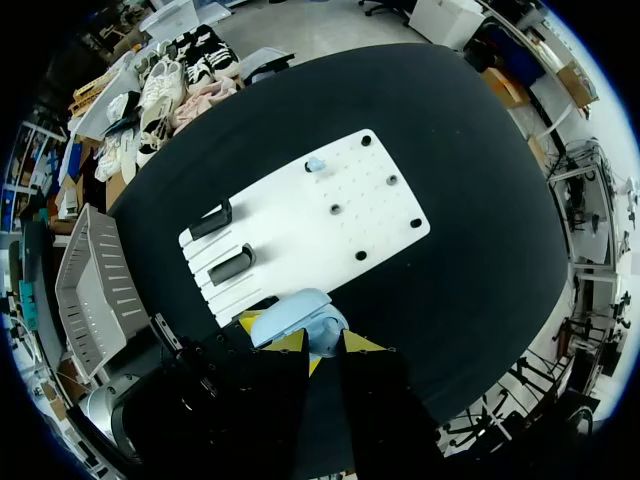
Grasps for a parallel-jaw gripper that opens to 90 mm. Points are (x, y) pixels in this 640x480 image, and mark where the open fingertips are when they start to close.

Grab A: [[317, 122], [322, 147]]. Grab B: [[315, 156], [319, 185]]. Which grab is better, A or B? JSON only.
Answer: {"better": "B", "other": "misses"}

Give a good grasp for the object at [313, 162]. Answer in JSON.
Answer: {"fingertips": [[304, 193], [326, 151]]}

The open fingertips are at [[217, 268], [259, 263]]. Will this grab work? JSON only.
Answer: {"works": false, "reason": "finger_hits_object"}

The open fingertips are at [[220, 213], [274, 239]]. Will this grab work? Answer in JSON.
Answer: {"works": false, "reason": "slips"}

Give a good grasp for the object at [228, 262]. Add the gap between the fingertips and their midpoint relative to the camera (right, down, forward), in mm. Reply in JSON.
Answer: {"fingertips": [[229, 249], [246, 280]], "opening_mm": 43, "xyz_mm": [-102, 17, 234]}

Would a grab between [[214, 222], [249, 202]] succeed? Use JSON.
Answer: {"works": false, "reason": "finger_hits_object"}

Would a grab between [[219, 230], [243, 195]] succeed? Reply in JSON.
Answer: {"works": false, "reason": "slips"}

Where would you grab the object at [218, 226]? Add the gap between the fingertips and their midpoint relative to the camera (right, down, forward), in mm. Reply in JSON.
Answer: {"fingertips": [[211, 207], [224, 237]], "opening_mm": 43, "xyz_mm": [-131, -35, 233]}

